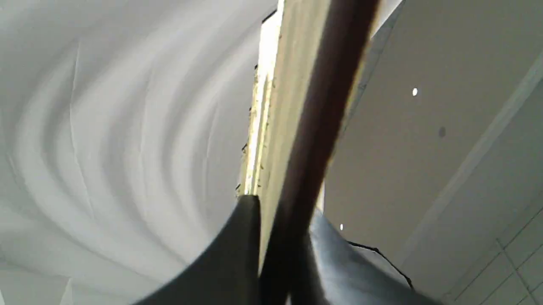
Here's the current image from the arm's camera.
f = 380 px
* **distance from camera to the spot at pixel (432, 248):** 3.5m.
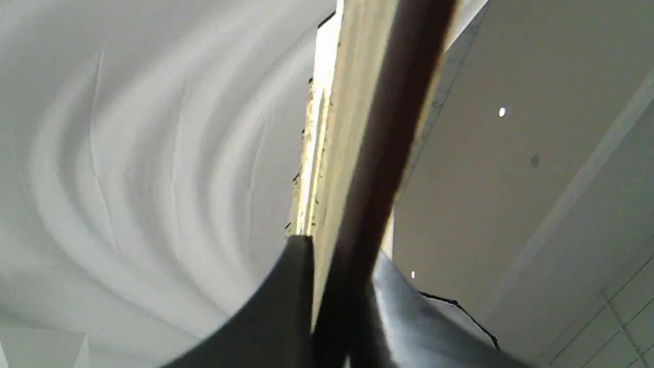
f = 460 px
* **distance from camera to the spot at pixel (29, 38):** 1.1m.
